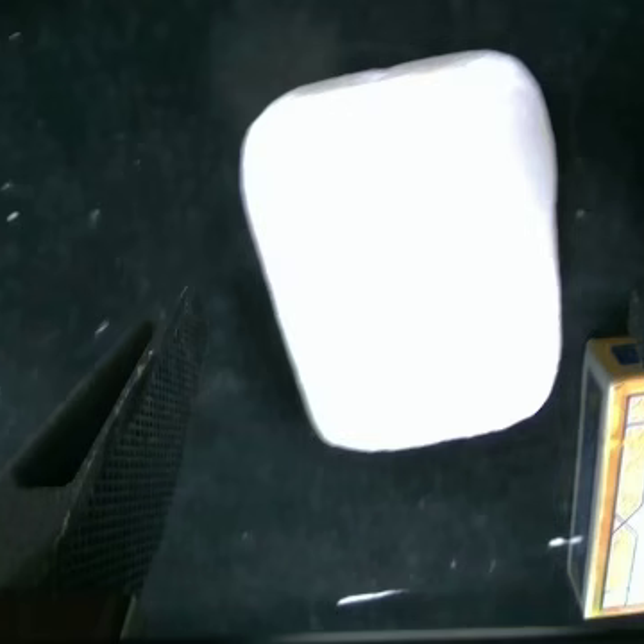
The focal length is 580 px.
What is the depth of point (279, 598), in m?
0.19
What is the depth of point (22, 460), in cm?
7.9
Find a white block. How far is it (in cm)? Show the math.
Pixel: (405, 249)
Opposite edges: (267, 285), (557, 225)
Apparent size = √((557 - 267)² + (285 - 225)²) = 296 px
Real size ≈ 5.9 cm
Distance from the camera = focal length × real size / apparent size = 580 × 5.9 / 296 = 11.6 cm
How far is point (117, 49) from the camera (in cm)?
11.0
